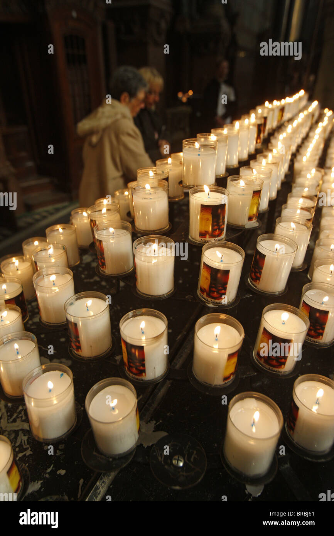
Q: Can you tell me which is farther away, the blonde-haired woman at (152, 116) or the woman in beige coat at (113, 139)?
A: the blonde-haired woman
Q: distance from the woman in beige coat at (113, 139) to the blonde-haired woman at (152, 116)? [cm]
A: approx. 76.0 centimetres
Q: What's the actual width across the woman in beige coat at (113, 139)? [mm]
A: approx. 406 millimetres
